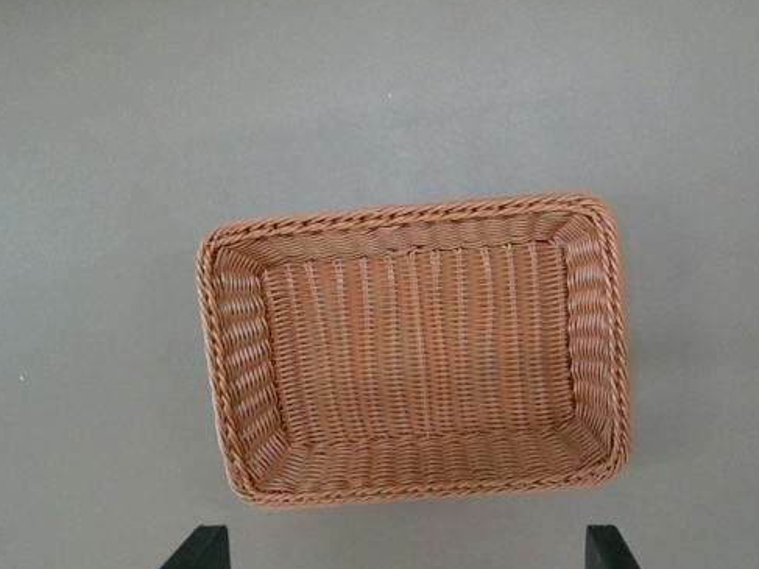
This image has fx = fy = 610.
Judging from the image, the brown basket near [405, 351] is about 340 mm long.
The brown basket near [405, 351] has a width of 240 mm.
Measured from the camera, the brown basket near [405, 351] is 551 mm away.
